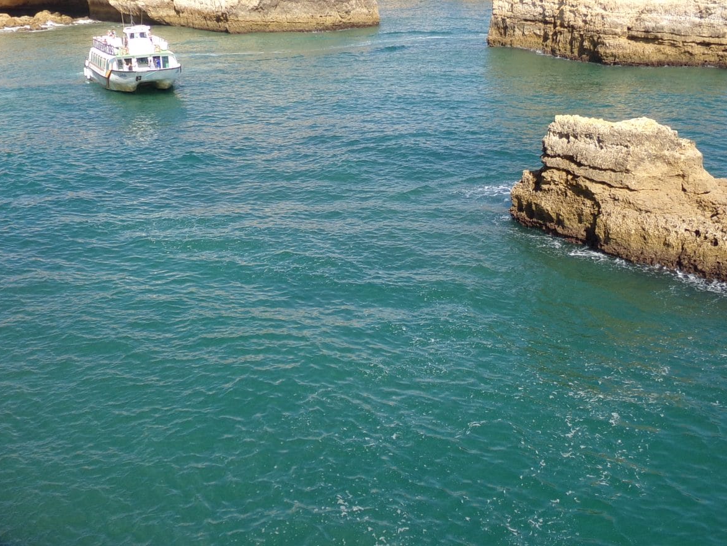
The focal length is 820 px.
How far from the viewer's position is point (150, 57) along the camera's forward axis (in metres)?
62.7

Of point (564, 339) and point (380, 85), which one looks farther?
point (380, 85)

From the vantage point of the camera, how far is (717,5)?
65.6 metres

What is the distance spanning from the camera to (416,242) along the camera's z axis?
36.4m

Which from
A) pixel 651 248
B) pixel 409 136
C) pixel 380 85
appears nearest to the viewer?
pixel 651 248

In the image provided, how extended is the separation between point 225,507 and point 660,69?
59.1 m

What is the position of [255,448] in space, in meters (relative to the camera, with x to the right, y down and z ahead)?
(-3.04, 4.90, 22.89)

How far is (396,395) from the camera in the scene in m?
25.4

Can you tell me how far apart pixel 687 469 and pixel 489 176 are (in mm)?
24395

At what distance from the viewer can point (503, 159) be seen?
47.1m

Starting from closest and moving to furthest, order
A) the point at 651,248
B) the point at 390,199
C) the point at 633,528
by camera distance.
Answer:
the point at 633,528, the point at 651,248, the point at 390,199

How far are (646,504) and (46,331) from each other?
20024 mm

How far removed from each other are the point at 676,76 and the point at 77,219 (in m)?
48.5

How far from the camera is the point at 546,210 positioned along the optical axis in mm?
36643

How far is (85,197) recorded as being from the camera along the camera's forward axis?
4119 centimetres

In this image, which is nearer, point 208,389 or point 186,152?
point 208,389

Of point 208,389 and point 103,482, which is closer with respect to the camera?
point 103,482

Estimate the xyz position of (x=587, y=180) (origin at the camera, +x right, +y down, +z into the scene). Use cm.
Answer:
(939, -387, 3519)

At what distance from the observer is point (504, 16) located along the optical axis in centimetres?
7761

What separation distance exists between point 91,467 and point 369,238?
17914mm

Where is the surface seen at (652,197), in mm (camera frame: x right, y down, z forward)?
(11750, -3074, 34364)

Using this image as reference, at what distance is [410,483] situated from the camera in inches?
856

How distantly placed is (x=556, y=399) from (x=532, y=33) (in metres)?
57.9
